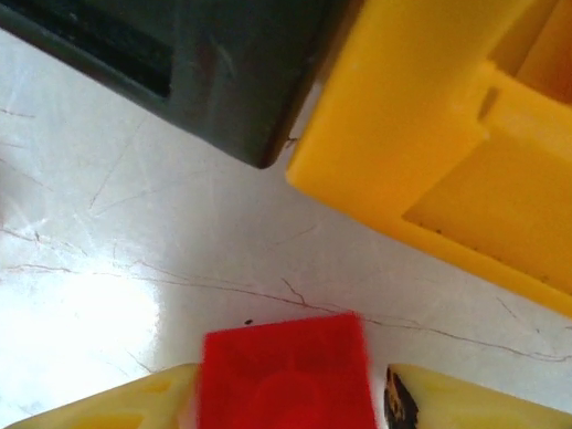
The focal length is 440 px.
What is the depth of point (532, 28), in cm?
7.7
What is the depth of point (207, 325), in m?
0.098
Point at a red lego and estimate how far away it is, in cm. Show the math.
Location: (288, 421)
Edge pixels: (200, 400), (370, 400)
Size in pixels = 370 - 200 = 170 px
Real size ~ 3.2 cm
Distance from the camera = focal length * real size / size in pixels = 440 * 3.2 / 170 = 8.3 cm
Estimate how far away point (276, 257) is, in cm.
9.4
